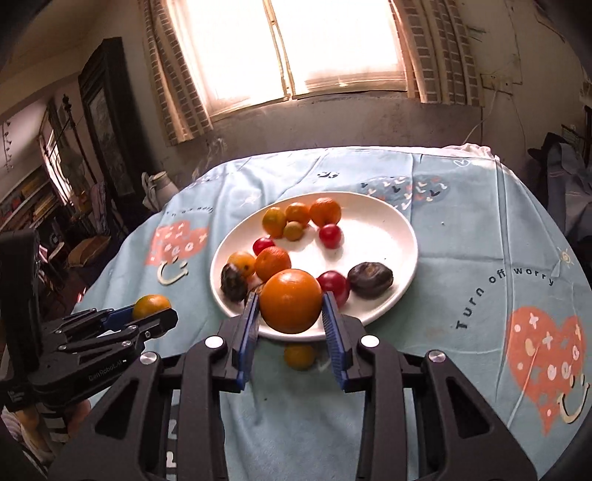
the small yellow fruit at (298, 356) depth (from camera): 181 mm
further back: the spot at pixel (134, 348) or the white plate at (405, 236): the white plate at (405, 236)
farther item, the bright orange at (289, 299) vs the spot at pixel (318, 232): the spot at pixel (318, 232)
